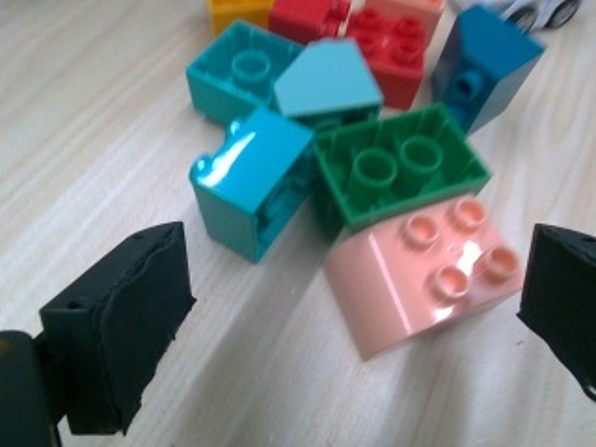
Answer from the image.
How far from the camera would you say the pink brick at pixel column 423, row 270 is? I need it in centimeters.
11.1 centimetres
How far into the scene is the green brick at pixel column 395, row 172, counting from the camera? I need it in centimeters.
12.0 centimetres
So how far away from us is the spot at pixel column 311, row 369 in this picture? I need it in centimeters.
11.4 centimetres
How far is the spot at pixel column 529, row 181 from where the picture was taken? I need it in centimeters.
15.1 centimetres
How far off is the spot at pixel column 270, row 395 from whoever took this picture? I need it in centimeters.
11.1 centimetres
